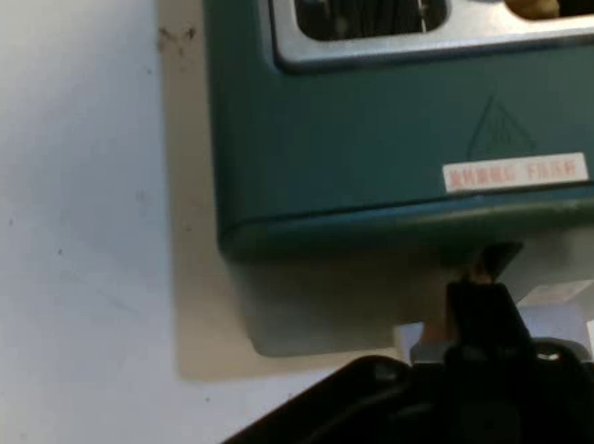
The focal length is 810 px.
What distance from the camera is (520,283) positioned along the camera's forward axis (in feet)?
0.72

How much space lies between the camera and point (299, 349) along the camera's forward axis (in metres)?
0.30

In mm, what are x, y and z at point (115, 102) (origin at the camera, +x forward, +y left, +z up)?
(367, 81, 53)

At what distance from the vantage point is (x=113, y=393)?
0.33 m

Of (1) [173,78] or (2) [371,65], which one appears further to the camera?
(1) [173,78]

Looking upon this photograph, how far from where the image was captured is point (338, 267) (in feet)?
0.60

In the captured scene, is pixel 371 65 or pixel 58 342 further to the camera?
pixel 58 342

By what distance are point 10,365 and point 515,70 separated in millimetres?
243

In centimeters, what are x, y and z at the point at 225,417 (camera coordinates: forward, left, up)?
(32.5, 2.8, -7.7)

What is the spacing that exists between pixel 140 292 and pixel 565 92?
214mm

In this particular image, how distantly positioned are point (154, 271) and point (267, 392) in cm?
6.9

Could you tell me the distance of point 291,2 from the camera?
18.5 cm

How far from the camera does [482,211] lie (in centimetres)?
16.9

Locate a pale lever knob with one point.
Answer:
[562,296]

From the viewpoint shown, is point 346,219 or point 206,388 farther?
point 206,388

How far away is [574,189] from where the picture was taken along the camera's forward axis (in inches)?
6.67

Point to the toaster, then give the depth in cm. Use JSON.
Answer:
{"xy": [441, 135], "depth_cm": 17.4}

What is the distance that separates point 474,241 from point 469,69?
0.126 ft

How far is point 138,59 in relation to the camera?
37.2 cm
